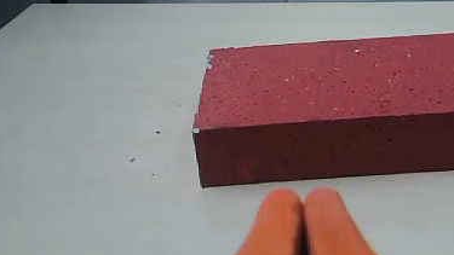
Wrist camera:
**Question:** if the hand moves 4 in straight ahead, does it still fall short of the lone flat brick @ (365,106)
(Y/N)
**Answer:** Y.

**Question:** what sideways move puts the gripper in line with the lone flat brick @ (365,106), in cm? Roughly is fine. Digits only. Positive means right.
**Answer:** 4

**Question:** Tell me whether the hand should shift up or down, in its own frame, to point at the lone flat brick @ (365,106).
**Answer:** down

